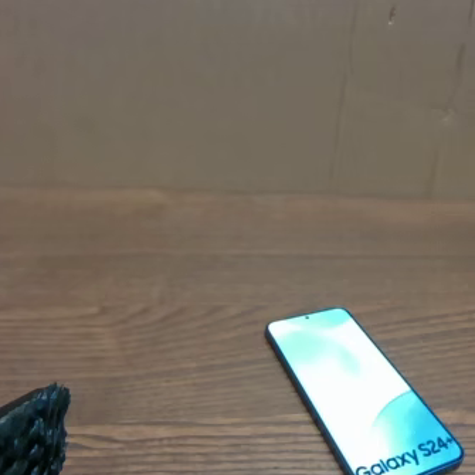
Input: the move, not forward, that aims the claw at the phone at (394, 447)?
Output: 0.066 m to the right, then 0.157 m down
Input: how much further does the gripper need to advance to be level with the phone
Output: 0.128 m
